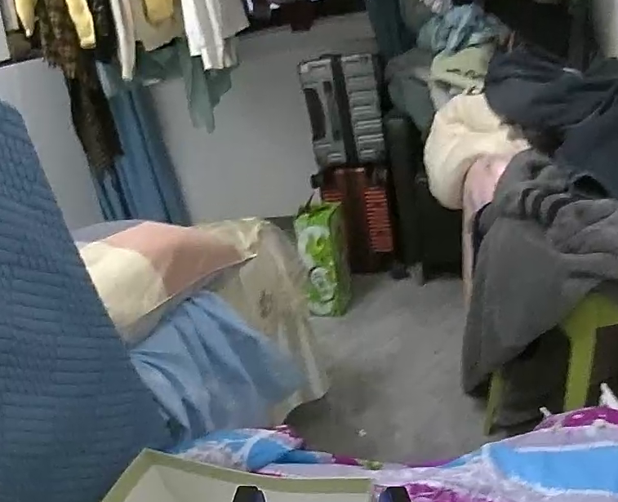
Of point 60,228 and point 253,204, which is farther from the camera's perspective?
point 253,204

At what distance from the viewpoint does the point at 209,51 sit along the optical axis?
50.86 inches

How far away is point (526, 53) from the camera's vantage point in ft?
3.539

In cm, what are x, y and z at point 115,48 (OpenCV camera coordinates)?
(-55.7, -62.8, 133.1)

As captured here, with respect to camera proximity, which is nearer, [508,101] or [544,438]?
[544,438]

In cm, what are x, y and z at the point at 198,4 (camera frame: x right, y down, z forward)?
(-29.4, -69.6, 124.5)

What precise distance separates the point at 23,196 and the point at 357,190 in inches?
56.72

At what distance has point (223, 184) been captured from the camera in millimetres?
2636

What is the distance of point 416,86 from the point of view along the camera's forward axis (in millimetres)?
1600

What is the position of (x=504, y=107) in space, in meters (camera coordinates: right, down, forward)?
(0.461, -0.368, 1.121)

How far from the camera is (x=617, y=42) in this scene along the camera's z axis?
116.8 centimetres

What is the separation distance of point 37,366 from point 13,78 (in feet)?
7.357

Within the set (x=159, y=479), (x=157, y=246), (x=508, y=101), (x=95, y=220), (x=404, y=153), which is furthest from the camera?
(x=95, y=220)

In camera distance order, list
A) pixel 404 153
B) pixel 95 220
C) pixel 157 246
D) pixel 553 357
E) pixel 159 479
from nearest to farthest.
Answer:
1. pixel 159 479
2. pixel 157 246
3. pixel 553 357
4. pixel 404 153
5. pixel 95 220

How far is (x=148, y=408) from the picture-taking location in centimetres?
56.1

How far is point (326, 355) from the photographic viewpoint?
1.498 meters

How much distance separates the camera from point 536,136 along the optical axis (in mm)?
1094

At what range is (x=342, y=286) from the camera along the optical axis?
1.721 meters

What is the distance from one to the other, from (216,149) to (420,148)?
49.69 inches

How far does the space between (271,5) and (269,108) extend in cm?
51.9

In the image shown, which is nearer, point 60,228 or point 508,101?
point 60,228

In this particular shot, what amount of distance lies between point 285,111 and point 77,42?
112.7 cm

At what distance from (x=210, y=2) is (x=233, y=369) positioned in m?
1.023
